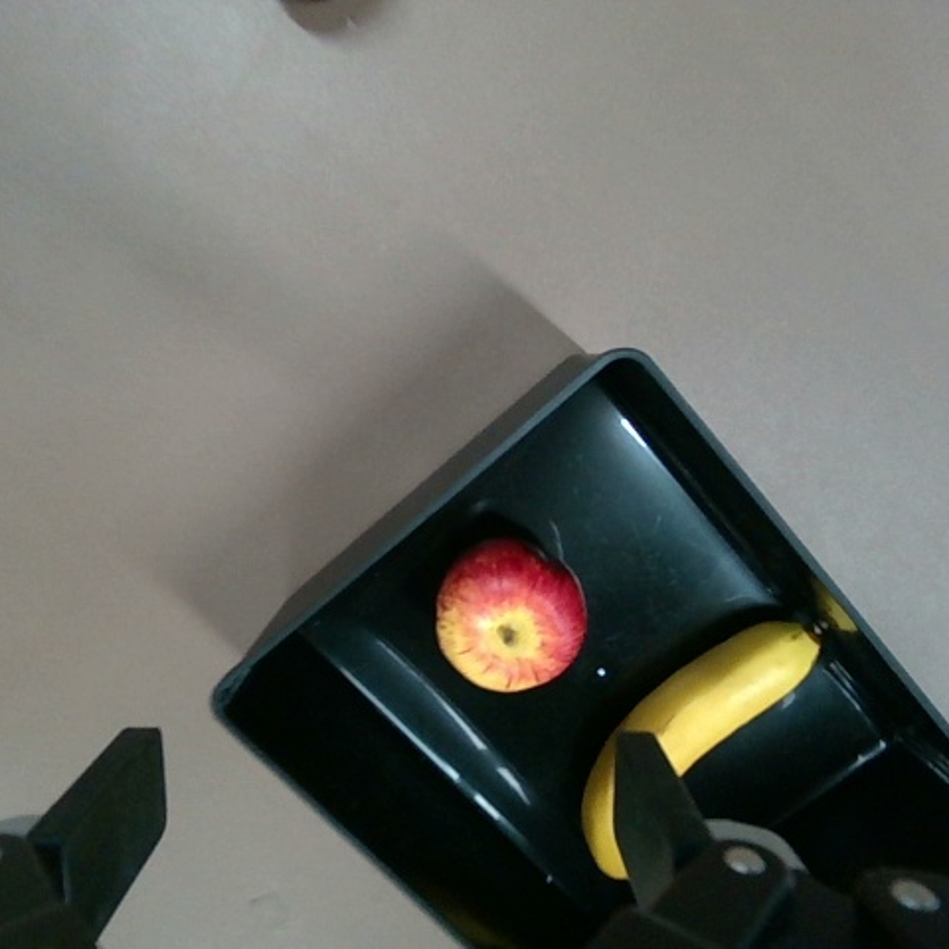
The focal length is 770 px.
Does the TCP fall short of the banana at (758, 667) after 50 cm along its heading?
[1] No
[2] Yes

1

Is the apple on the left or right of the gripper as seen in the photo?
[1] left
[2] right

2

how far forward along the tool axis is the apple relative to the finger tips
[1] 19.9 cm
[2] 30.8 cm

1

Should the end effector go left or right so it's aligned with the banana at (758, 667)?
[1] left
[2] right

2

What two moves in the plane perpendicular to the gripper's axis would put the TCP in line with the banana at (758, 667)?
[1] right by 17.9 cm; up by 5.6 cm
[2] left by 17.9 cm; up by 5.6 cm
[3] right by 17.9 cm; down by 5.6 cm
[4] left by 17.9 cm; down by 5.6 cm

3

